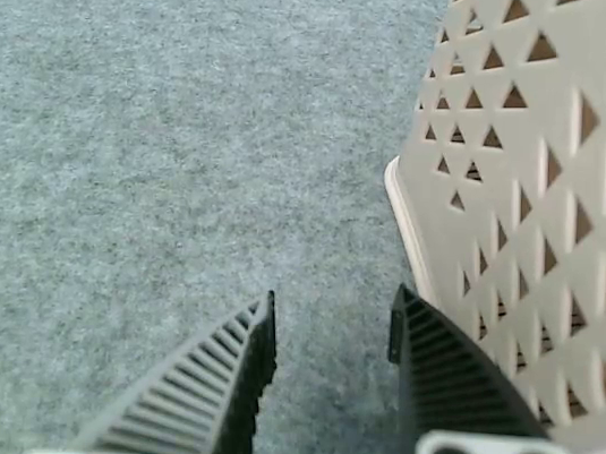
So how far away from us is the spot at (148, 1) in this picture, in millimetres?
Roughly 239 millimetres.
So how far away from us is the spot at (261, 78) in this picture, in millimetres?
Roughly 226 millimetres.
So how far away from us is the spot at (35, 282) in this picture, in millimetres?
Roughly 173 millimetres.
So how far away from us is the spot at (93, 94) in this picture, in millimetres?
Roughly 210 millimetres.
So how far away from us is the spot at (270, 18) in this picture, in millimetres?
Roughly 245 millimetres.
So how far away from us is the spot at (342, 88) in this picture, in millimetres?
Roughly 230 millimetres.
